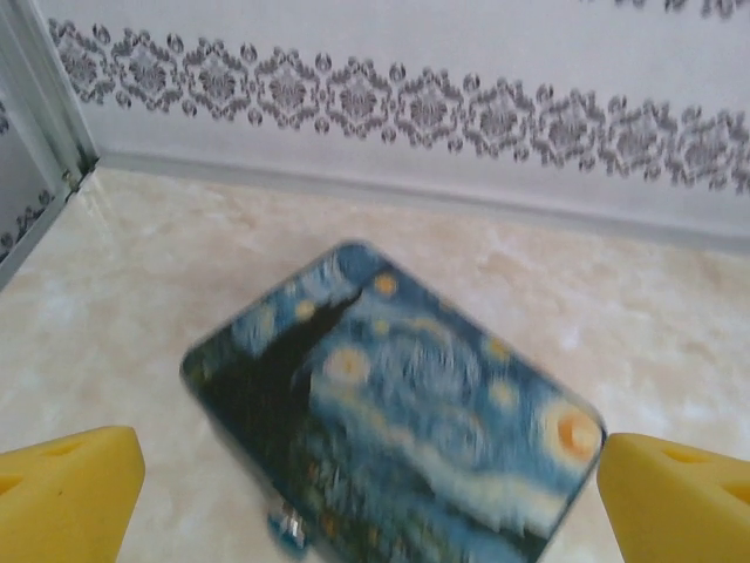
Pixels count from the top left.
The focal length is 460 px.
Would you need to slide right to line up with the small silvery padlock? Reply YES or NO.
NO
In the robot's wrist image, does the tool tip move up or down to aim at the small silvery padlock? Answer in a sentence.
In image space, the end effector points at the small silvery padlock after moving down.
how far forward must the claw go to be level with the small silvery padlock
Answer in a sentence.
The forward offset of the small silvery padlock from the gripper's fingertips along the approach axis is 93 mm.
